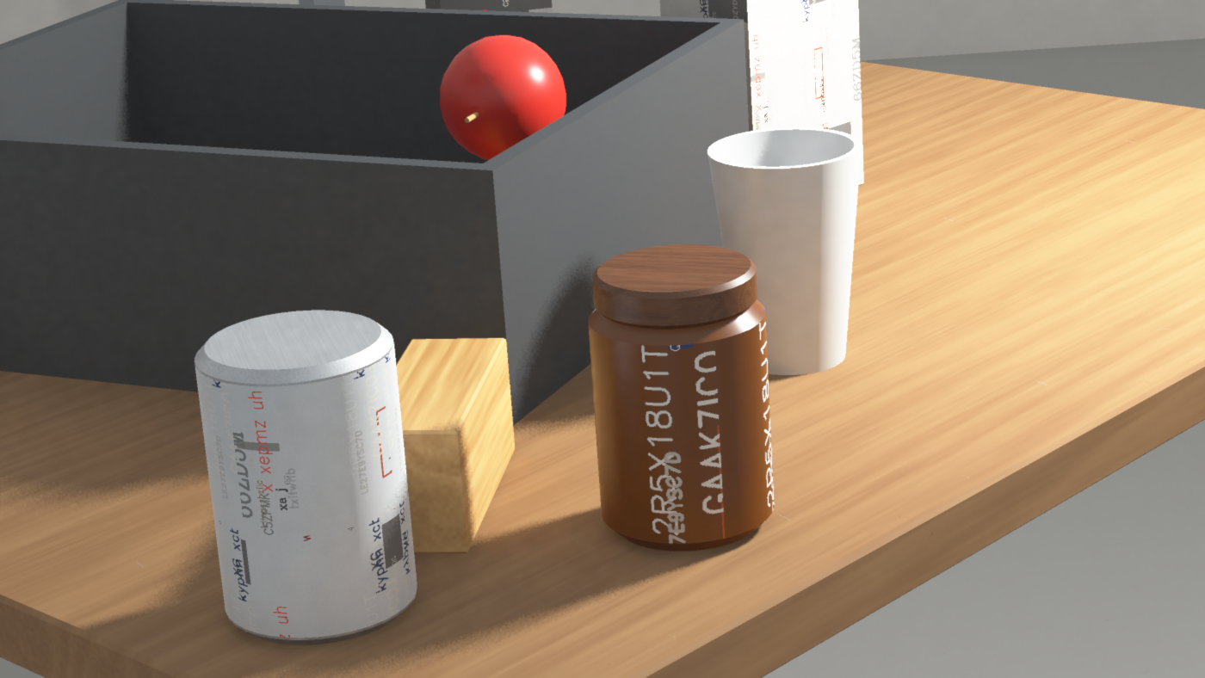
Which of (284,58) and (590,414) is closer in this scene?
(590,414)

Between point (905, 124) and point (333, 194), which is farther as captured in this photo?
point (905, 124)

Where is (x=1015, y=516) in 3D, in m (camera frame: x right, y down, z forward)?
(0.175, 0.075, 1.092)

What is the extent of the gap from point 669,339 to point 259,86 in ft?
1.94

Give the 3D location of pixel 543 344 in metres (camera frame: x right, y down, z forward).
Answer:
(-0.027, 0.003, 1.190)

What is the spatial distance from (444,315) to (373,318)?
37 mm

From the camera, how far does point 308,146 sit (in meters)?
1.52

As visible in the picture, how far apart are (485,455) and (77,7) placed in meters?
3.86

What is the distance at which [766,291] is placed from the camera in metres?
1.19

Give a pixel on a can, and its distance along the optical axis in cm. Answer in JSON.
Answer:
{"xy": [307, 476], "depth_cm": 94.0}

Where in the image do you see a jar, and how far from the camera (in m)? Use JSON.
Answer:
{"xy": [681, 397], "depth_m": 0.997}

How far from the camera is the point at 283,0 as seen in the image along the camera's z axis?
15.619 feet

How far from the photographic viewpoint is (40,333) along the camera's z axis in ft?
4.15

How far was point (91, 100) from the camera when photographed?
1.51 m

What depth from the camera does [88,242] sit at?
1.24m

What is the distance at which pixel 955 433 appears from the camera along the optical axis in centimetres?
112.5

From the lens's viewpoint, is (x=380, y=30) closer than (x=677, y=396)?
No

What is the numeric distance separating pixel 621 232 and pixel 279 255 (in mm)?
174

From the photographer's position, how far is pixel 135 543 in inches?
42.06
